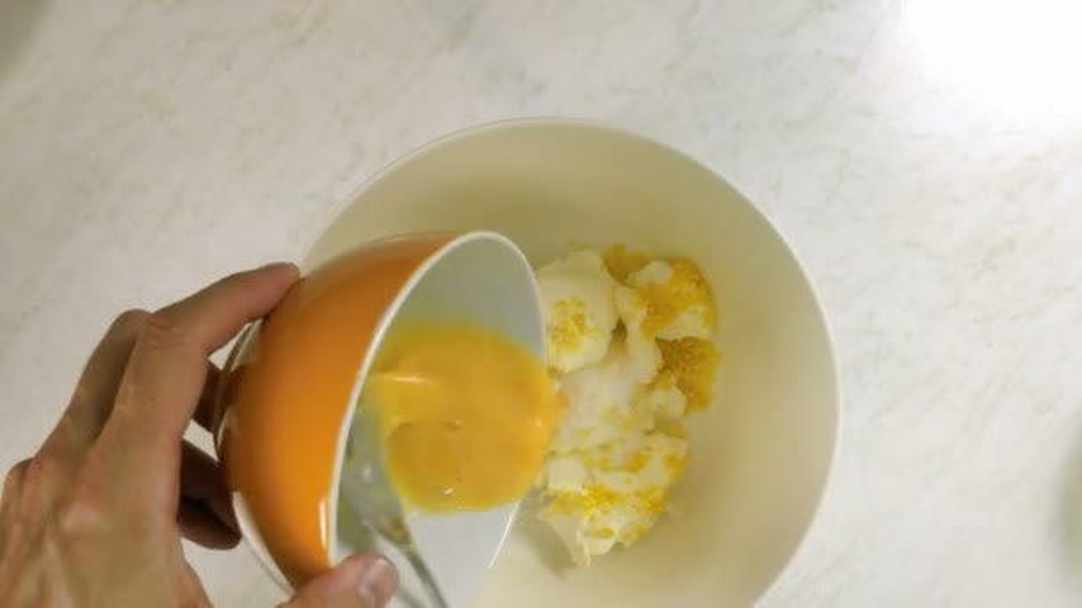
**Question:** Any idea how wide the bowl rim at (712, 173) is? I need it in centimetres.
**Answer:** 20.1 cm

